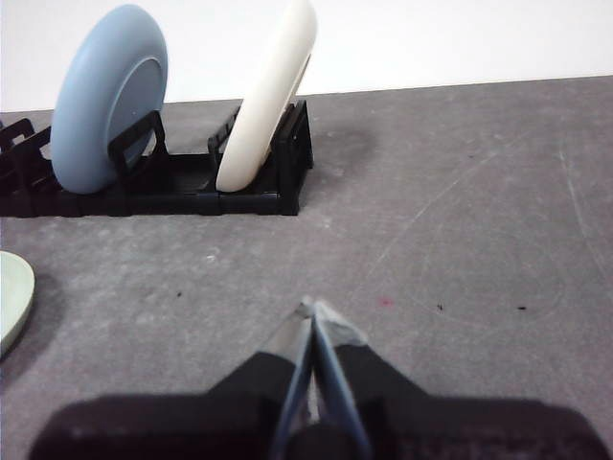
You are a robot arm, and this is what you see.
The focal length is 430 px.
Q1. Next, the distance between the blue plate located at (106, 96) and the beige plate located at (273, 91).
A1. 15.0cm

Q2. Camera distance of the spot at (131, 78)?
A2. 39.6cm

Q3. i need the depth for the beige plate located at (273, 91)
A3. 33.4cm

